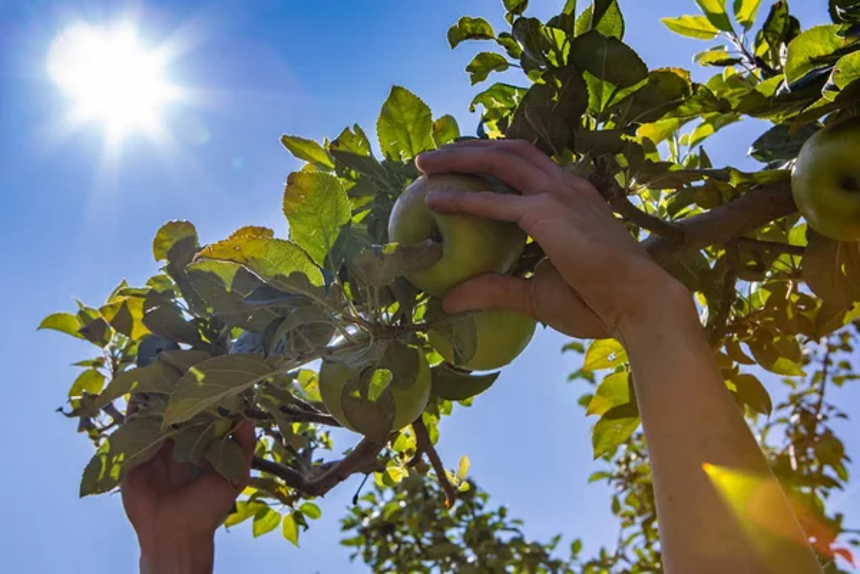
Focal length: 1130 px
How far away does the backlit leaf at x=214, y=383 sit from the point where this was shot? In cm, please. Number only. 67.7
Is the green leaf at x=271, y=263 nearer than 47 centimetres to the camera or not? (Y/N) N
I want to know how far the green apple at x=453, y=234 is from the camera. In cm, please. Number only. 65.2
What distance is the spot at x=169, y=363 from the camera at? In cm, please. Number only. 80.3
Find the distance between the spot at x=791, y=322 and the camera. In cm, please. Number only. 89.2
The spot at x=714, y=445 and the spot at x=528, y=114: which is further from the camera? spot at x=528, y=114
